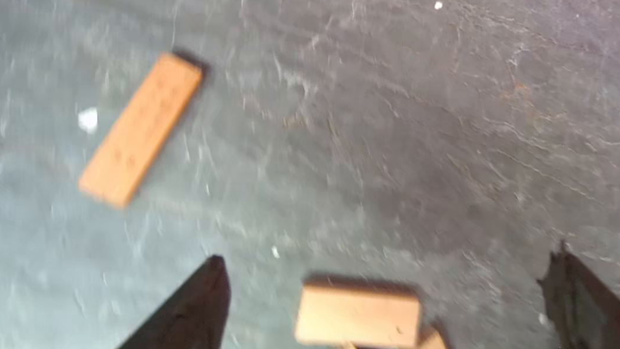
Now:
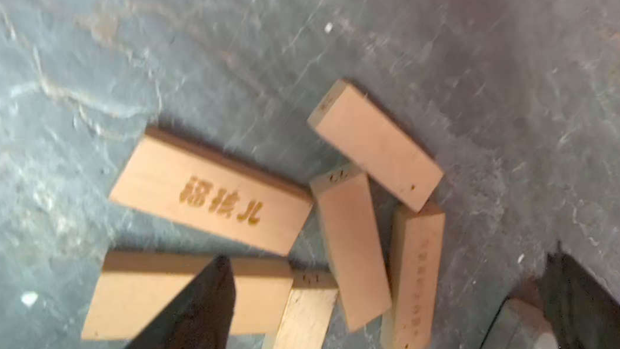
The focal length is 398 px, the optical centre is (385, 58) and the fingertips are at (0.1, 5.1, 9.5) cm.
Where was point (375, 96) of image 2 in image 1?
[336, 277]
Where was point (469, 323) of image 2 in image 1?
out of view
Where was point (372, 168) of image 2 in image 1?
[356, 338]
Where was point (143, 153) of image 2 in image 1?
out of view
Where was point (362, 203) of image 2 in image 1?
out of view
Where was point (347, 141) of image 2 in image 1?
[325, 331]
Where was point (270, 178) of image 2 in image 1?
out of view
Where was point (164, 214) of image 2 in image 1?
out of view
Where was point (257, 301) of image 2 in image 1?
out of view
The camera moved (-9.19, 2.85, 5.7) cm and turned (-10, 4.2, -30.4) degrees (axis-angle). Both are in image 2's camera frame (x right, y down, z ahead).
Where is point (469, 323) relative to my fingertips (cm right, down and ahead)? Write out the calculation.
Match in image 1: out of view, so can't triangulate
Estimated depth ≈ 25.6 cm
Right of the camera ≈ 5.4 cm
Down from the camera ≈ 16.0 cm
From the fingertips = (right, down, depth) − fingertips = (5.4, 16.0, 25.6) − (0.1, 5.1, 9.5) = (5.3, 10.9, 16.1) cm
Between the fingers? no
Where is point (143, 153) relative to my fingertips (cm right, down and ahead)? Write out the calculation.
Match in image 1: out of view, so can't triangulate
Estimated depth ≈ 14.5 cm
Right of the camera ≈ -8.9 cm
Down from the camera ≈ 3.3 cm
From the fingertips = (right, down, depth) − fingertips = (-8.9, 3.3, 14.5) − (0.1, 5.1, 9.5) = (-9.0, -1.8, 5.0) cm
Between the fingers? no
